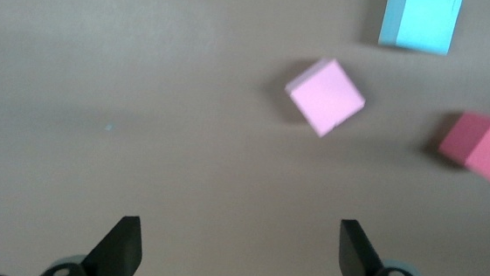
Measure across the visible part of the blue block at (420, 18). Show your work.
Real size ≈ 7.9 cm
Edges: (384, 11), (454, 26)
Size in the image = √((454 − 384)² + (26 − 11)²) = 72 px
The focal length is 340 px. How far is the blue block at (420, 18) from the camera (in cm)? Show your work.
Distance = focal length × real size / size in the image = 340 × 7.9 / 72 = 37.3 cm
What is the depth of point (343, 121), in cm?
43.9
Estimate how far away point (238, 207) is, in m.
0.458
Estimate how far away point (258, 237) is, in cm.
46.6
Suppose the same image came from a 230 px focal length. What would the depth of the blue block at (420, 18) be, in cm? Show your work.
Distance = focal length × real size / size in the image = 230 × 7.9 / 72 = 25.2 cm
